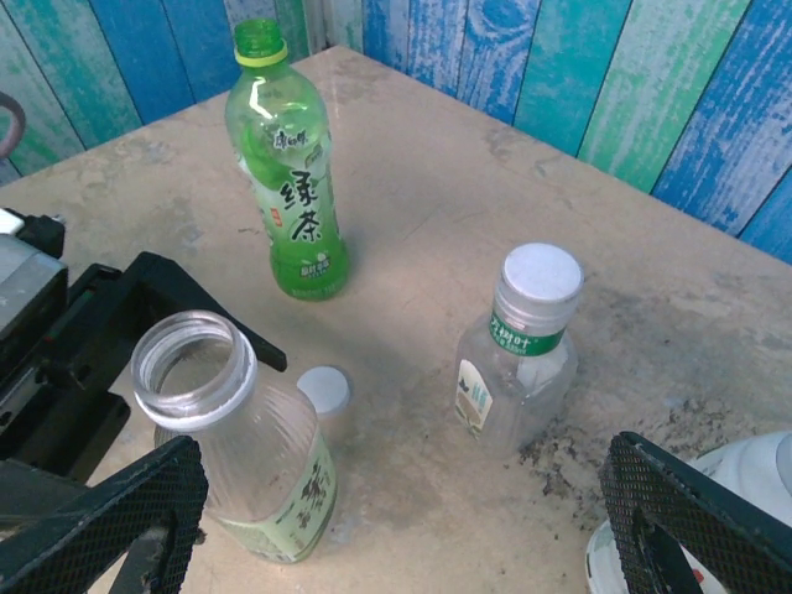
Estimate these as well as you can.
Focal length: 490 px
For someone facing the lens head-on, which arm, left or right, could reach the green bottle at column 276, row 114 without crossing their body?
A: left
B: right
B

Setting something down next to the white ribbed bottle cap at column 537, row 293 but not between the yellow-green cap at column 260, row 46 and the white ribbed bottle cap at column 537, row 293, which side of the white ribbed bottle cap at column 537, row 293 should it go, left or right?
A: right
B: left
A

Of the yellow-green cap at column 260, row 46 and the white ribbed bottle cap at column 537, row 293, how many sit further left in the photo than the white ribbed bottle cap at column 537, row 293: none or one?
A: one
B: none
A

